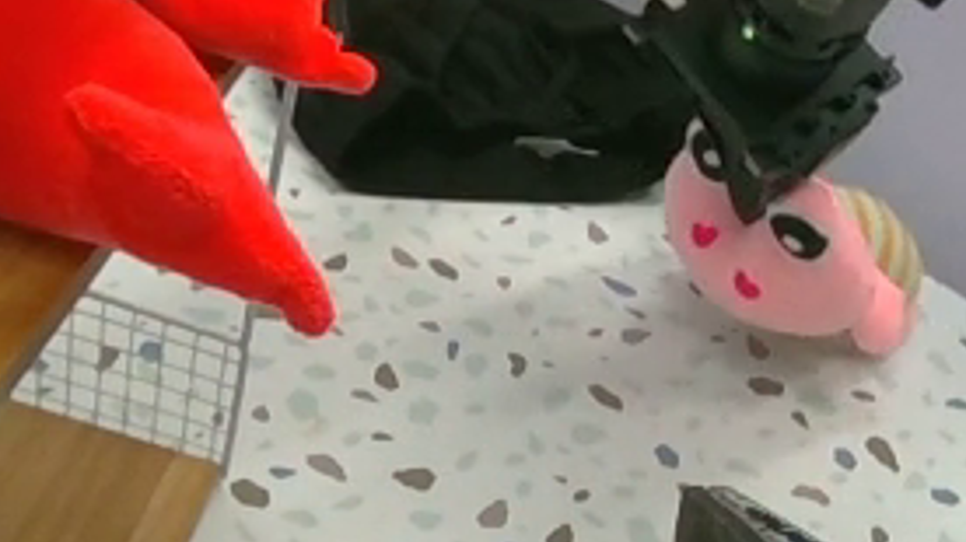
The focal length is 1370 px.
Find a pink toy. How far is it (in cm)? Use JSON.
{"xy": [831, 260], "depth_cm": 68.5}
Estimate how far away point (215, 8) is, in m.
0.340
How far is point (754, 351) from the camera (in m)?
0.751
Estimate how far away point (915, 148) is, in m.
0.900
